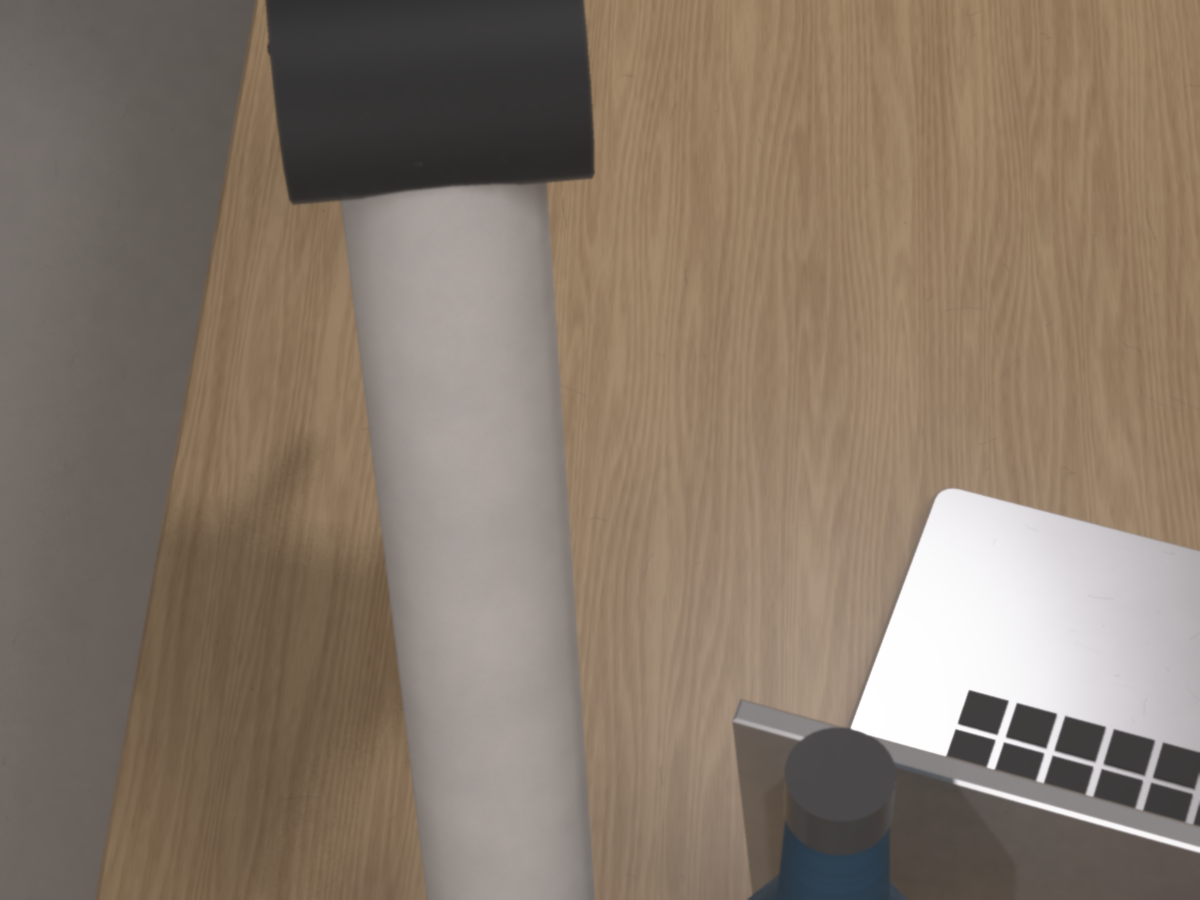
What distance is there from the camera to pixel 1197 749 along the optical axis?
1.185m

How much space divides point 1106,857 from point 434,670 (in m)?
0.251

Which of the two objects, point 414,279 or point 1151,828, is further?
point 1151,828

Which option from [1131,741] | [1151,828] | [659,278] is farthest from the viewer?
[659,278]

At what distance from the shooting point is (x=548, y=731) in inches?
32.46

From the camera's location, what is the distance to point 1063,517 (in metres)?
1.257

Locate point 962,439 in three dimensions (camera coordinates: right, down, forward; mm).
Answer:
(150, -4, 1299)

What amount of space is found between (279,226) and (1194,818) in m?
0.485

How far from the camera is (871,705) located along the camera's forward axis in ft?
3.944

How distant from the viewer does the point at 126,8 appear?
281.0 centimetres

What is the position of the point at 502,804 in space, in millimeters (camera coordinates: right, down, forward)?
(-26, 94, 835)

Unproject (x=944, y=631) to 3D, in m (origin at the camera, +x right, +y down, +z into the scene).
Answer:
(0.134, 0.071, 1.223)

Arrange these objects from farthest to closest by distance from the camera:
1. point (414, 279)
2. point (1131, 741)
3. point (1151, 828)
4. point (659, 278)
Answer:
1. point (659, 278)
2. point (1131, 741)
3. point (1151, 828)
4. point (414, 279)

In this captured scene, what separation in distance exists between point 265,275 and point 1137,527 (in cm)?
39.2

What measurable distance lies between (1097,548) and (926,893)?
0.264 meters

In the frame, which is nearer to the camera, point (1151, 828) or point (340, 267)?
point (1151, 828)

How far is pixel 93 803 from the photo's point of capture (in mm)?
2280

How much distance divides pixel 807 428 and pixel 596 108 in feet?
0.688

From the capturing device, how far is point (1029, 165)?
4.581 feet

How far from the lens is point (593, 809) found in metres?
1.190

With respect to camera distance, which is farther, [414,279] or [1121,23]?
[1121,23]

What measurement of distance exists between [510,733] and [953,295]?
577mm

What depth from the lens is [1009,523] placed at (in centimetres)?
125.5
